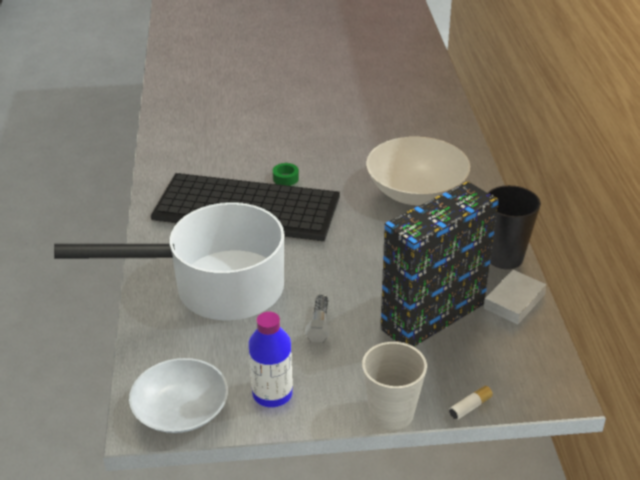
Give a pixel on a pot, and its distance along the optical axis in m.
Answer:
(213, 250), 1.550 m

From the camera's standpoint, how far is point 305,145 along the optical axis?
5.950 ft

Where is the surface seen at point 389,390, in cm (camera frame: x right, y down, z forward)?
(8.7, 18.8, 120.2)

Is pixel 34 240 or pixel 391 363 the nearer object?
pixel 391 363

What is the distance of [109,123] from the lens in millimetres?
3119

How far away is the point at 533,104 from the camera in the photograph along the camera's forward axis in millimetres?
2045

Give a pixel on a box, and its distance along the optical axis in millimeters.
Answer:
[436,263], 1315 millimeters

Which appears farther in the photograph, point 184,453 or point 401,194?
point 401,194

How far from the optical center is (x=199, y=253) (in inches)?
60.49

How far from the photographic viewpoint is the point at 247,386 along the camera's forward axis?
4.359 feet

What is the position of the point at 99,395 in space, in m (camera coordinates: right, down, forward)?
(-0.500, 0.353, 2.183)

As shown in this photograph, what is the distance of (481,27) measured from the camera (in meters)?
2.443

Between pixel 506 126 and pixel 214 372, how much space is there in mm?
1205

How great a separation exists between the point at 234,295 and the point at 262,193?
1.002 ft

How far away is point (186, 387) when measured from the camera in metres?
1.323

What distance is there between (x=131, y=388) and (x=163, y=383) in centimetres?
5.0

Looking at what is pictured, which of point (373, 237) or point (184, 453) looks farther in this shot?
point (373, 237)

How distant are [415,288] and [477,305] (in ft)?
0.564

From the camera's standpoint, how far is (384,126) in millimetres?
1865
